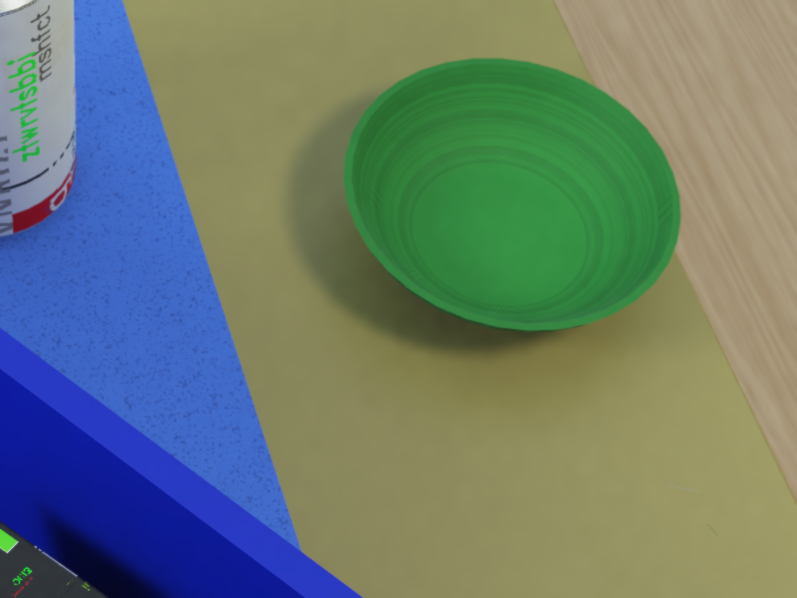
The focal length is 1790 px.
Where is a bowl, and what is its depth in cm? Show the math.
Location: (511, 194)
Opposite edges: (353, 130), (669, 260)
Span in the image = sqrt((669 - 353)**2 + (260 - 130)**2) = 342 px
Physical span ~ 12.3 cm
Distance = focal length * physical span / span in the image = 1790 * 12.3 / 342 = 64.4 cm
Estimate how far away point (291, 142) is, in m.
0.683
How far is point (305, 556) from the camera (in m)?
0.453
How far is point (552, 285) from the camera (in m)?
0.657
